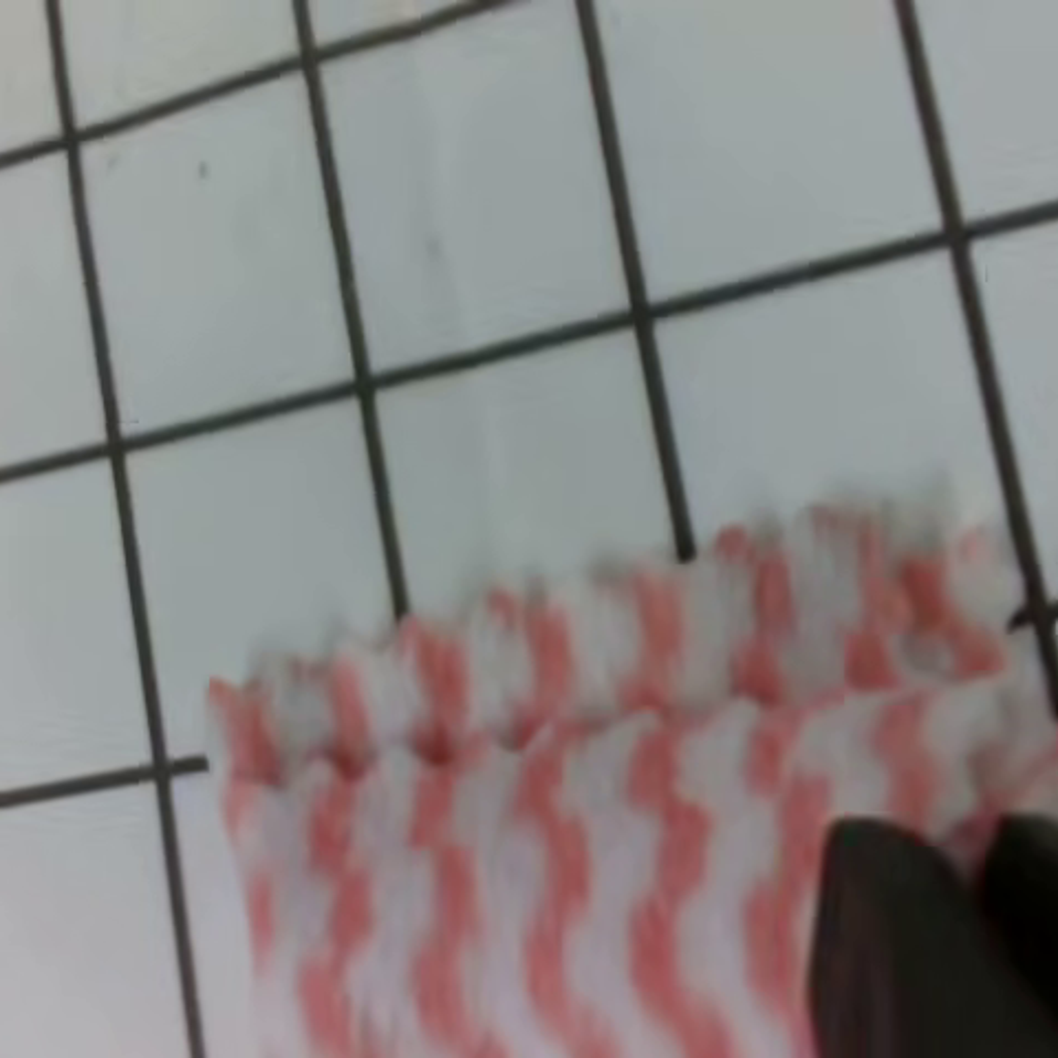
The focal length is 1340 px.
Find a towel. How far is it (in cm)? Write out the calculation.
Position in the image: (598, 750)
Edge pixels: (249, 926), (1047, 720)
Span in the image = √((1047 − 249)² + (926 − 720)²) = 824 px
Actual span ≈ 10.6 cm
Depth = focal length × actual span / span in the image = 1340 × 10.6 / 824 = 17.2 cm
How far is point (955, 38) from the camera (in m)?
0.182
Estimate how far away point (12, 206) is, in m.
0.227
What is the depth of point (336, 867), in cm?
17.6
